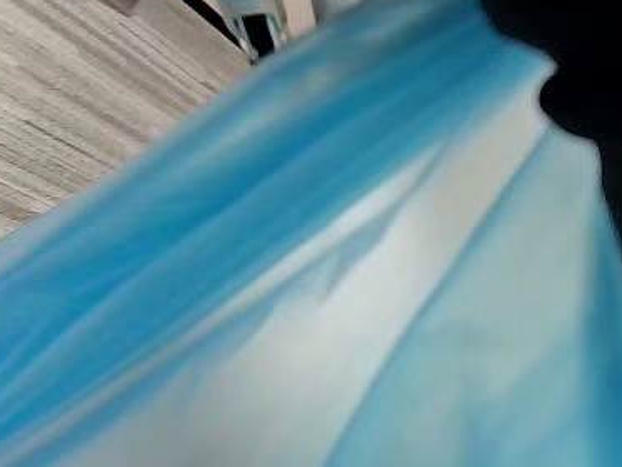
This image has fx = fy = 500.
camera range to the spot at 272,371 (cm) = 15
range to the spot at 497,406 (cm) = 12
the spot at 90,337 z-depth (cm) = 15
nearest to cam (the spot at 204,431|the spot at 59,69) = spot at 204,431
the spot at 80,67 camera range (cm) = 118
